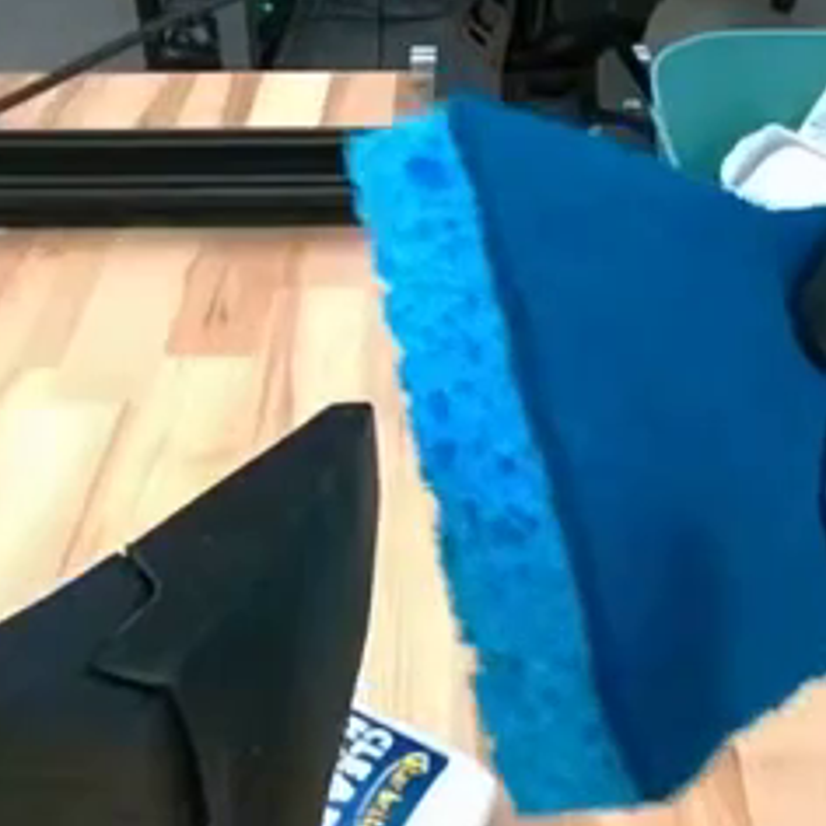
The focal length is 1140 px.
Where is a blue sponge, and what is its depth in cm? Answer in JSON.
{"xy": [624, 400], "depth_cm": 11.4}
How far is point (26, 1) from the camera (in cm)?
304.1
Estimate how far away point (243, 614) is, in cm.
6.8
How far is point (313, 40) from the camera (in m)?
2.349
